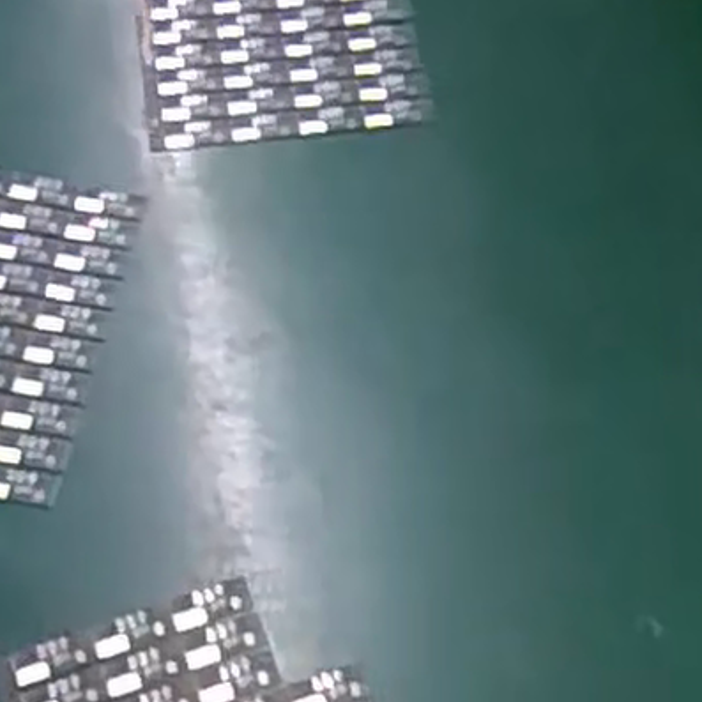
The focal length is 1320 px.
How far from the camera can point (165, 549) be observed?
32.8 cm

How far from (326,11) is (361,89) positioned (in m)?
0.032

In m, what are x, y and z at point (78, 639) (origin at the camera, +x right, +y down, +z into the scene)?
(-0.066, 0.069, 0.313)

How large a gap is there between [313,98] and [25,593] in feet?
0.558

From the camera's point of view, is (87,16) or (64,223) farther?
(87,16)

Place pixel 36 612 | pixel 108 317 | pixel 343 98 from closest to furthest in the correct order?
pixel 36 612 → pixel 108 317 → pixel 343 98

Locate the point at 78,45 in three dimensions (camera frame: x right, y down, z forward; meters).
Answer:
(-0.083, -0.093, 0.404)

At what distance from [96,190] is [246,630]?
0.448 feet

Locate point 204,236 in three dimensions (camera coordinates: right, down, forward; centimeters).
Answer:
(-4.2, -3.2, 37.4)

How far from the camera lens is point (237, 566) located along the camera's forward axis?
0.326 metres

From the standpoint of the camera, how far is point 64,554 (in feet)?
1.072

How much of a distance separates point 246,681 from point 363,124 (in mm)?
170

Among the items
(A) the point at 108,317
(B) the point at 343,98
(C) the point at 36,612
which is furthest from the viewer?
(B) the point at 343,98

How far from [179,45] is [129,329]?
99mm

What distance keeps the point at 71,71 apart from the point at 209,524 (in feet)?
0.501

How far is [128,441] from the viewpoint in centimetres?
34.2

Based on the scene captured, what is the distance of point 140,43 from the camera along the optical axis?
40.3 cm

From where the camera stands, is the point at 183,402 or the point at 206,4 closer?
the point at 183,402

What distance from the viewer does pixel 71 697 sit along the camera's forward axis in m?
0.307

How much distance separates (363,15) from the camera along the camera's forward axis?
411 mm

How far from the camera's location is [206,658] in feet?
1.028

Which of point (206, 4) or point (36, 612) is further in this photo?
point (206, 4)

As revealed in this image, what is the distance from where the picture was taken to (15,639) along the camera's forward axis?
316 millimetres
